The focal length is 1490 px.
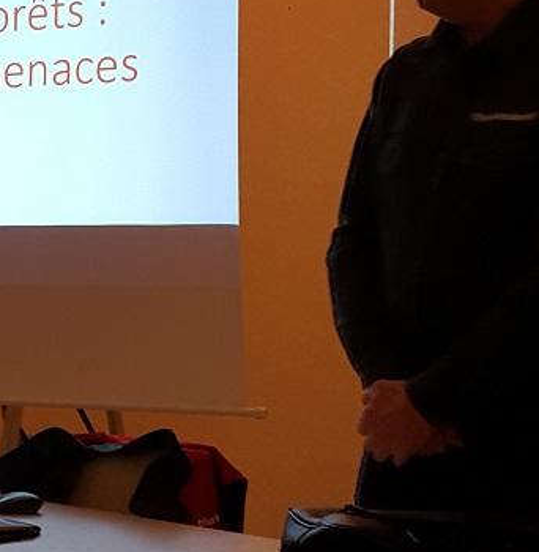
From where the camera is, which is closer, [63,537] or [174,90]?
[63,537]

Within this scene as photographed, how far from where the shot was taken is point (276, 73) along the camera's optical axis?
4.18m

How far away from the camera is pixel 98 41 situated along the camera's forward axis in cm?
310

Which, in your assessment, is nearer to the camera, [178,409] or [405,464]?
[405,464]

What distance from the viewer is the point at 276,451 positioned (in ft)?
13.6

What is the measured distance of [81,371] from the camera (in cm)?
312

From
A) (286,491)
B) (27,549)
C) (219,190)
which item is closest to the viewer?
(27,549)

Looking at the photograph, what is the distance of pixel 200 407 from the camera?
301 centimetres

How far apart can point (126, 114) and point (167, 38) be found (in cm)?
18

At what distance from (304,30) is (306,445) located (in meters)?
1.13

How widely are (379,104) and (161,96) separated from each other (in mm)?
1110

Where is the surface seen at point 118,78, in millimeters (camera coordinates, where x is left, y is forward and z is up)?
(312, 3073, 410)

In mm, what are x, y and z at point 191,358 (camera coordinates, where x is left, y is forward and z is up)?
(158, 3033, -167)

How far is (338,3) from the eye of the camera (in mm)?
3997

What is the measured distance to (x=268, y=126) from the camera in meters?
4.20

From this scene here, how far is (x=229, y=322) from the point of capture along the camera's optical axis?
2.99 m

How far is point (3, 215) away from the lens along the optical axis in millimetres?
3171

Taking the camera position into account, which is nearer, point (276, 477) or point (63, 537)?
point (63, 537)

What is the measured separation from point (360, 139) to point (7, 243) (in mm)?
1333

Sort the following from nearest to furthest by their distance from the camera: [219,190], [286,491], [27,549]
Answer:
[27,549] < [219,190] < [286,491]

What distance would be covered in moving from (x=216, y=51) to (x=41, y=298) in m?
0.65

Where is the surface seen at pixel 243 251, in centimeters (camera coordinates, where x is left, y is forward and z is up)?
(7, 428, 7)

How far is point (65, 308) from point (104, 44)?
1.83 feet
